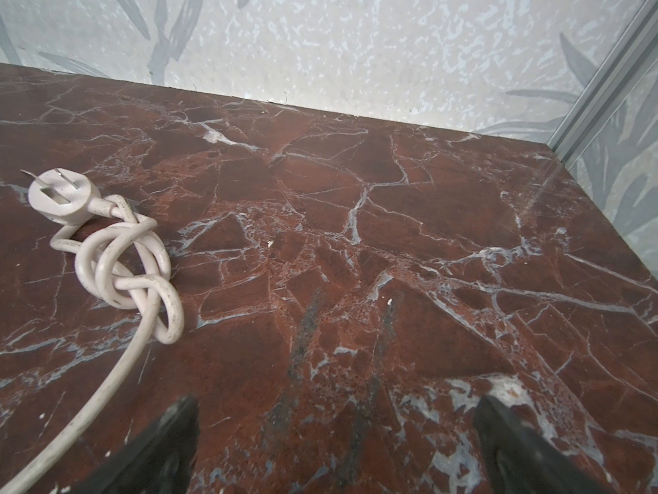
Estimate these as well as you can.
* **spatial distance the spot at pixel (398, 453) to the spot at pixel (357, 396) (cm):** 3.3
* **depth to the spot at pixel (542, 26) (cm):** 33.5
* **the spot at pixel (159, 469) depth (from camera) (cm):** 7.4
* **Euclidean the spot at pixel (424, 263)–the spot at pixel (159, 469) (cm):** 20.2
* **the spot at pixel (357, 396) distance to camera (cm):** 15.9
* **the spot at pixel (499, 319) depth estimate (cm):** 20.1
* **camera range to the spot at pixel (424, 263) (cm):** 22.8
